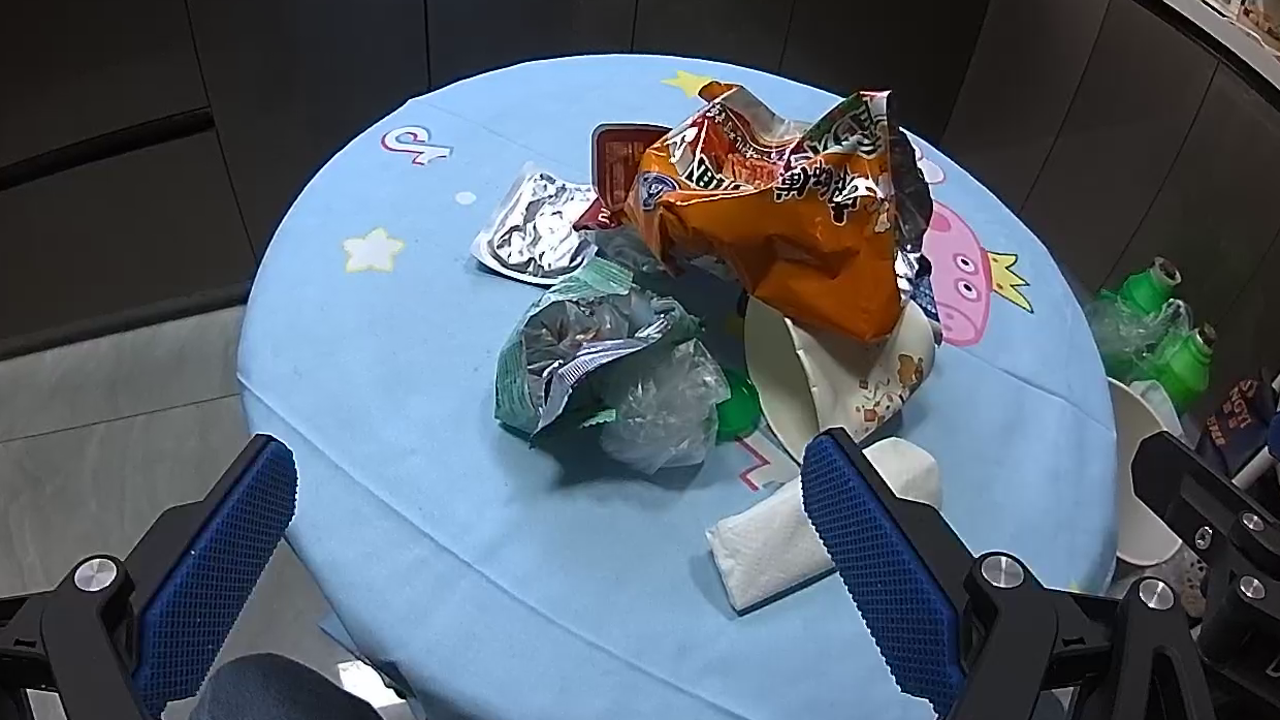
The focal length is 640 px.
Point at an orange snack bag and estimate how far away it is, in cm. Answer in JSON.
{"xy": [796, 206], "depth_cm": 24.8}
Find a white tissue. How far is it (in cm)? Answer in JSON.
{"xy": [767, 551], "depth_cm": 21.8}
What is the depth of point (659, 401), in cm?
24.3
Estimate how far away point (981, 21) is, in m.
1.246
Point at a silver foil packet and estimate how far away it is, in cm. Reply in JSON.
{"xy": [532, 243], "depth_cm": 35.8}
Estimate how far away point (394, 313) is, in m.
0.326
